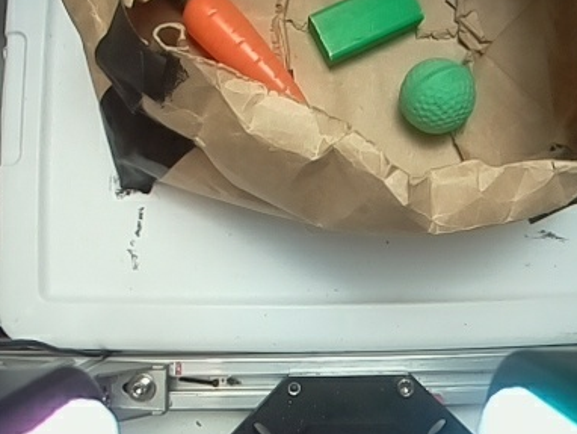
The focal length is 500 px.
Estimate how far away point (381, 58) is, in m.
0.295
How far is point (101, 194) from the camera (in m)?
0.293
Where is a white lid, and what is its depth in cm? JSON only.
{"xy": [334, 283], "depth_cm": 28.3}
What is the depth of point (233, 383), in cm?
28.0
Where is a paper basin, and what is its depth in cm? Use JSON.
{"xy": [319, 155], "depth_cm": 17.6}
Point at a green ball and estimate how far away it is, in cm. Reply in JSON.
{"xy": [435, 99], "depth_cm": 25.5}
